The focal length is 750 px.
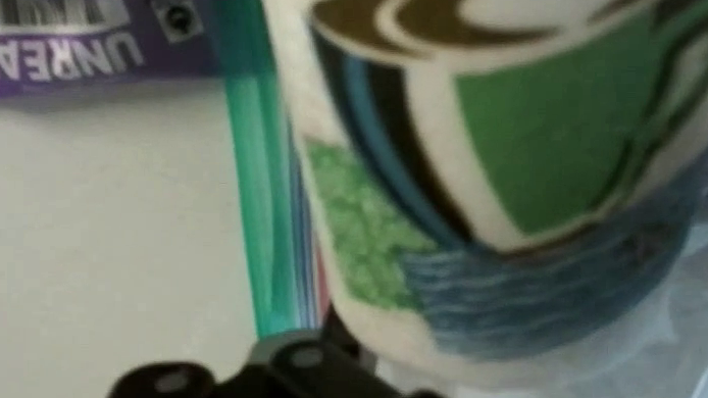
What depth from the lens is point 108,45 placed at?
0.14 m

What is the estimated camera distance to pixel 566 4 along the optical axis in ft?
0.24

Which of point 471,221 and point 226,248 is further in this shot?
point 226,248

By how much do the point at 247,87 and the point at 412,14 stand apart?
0.279 feet

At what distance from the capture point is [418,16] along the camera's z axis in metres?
0.08

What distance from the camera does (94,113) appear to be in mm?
164

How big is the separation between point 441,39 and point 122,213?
0.12 metres

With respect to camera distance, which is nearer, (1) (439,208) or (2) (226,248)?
(1) (439,208)

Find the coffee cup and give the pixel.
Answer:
(524, 113)

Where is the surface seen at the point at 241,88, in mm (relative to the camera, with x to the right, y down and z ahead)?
(-23, -23, 157)

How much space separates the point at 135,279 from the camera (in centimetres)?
18.1

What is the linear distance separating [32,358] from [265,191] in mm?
77

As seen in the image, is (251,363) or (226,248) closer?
(251,363)

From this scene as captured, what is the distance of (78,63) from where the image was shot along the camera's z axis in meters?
0.15

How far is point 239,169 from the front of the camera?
16.5cm

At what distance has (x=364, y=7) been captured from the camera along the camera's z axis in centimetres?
7.8

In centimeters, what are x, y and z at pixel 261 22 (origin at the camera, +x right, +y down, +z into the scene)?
(-1.7, -3.4, 14.7)
